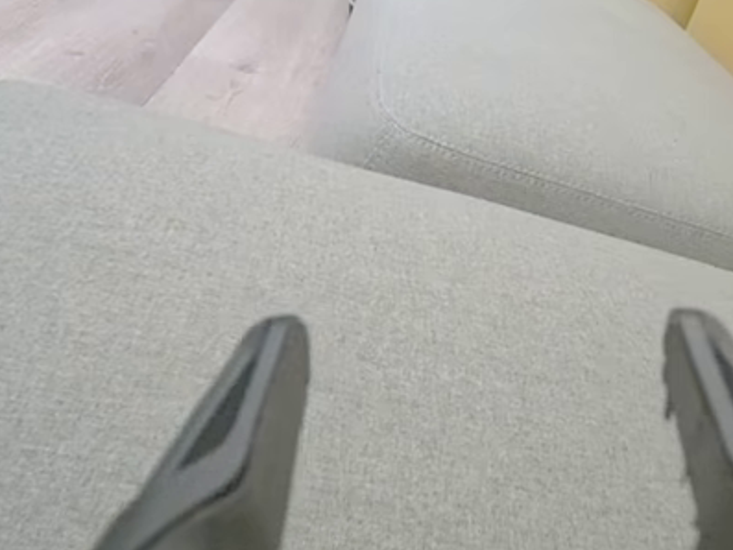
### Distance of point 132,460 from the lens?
29 centimetres, roughly.

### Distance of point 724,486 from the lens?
8 centimetres, roughly.

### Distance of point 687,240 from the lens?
75 centimetres, roughly.

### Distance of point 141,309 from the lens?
35 centimetres, roughly.

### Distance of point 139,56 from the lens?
152 centimetres, roughly.

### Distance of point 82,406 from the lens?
30 centimetres, roughly.

